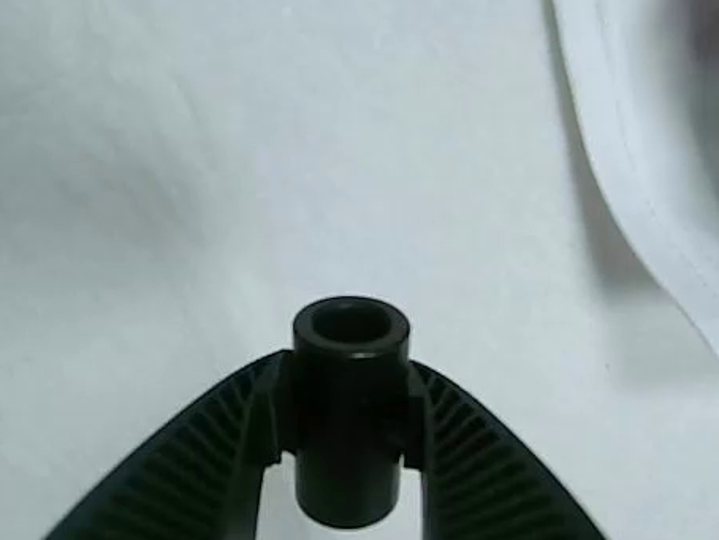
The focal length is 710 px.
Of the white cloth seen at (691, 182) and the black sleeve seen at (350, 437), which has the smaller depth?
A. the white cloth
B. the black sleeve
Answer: B
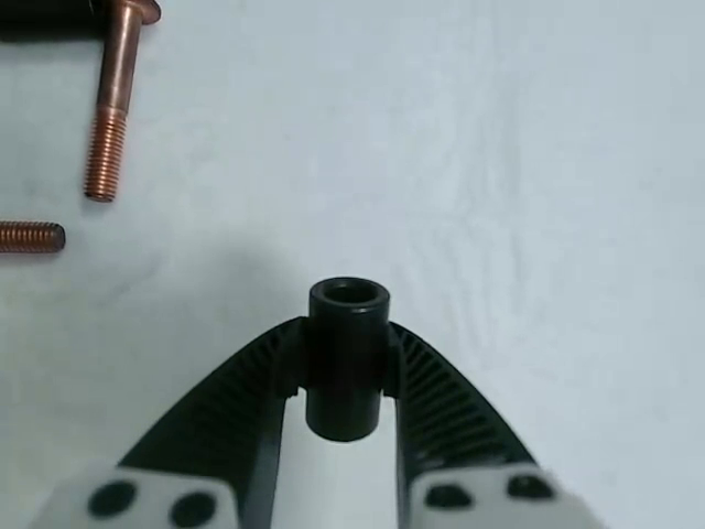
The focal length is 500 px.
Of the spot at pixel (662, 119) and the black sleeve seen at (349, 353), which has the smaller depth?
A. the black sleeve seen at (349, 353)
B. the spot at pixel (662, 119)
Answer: A
